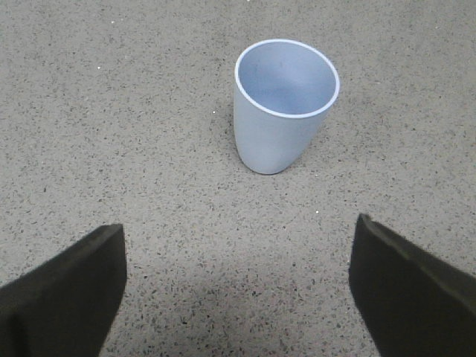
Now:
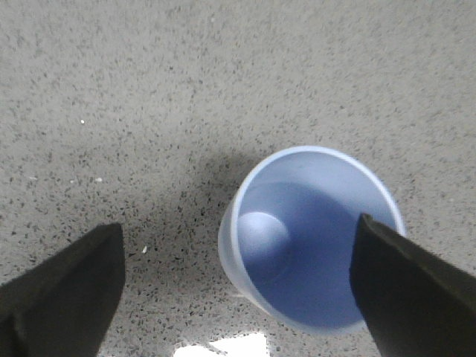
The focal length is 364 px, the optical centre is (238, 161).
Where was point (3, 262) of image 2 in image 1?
[98, 153]
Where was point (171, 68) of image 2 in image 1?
[204, 53]
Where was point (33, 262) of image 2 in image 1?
[117, 154]
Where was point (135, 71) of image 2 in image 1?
[181, 55]
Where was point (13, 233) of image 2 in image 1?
[105, 138]
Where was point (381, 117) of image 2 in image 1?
[355, 78]
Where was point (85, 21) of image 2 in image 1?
[150, 30]
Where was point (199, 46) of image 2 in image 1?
[222, 41]
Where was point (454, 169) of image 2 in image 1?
[416, 109]
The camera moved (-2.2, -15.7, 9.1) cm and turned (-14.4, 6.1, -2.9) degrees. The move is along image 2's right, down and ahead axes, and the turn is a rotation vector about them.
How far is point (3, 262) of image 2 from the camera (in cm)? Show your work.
Match in image 1: (98, 153)
Lens distortion: small
Corrected for the turn = (98, 153) rotated by (14.4, -6.1, 2.9) degrees = (47, 47)
Disparity in y = 47 − 262 = -215 px
Pixels from centre = 47 − 161 = -114 px
Depth = (focal length × move down − pixels from centre × move ahead) / disparity = (364 × (-15.7) − (-114) × 9.1) / (-215) = (-5714.8 − (-1037.4)) / (-215) = -4677.4 / (-215) = 21.8 cm
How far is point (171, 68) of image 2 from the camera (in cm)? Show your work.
Match in image 1: (204, 53)
Lens distortion: small
Corrected for the turn = (204, 53) rotated by (14.4, -6.1, 2.9) degrees = (167, -63)
Disparity in y = -63 − 68 = -131 px
Pixels from centre = -63 − 161 = -224 px
Depth = (focal length × move down − pixels from centre × move ahead) / disparity = (364 × (-15.7) − (-224) × 9.1) / (-131) = (-5714.8 − (-2038.4)) / (-131) = -3676.4 / (-131) = 28.1 cm
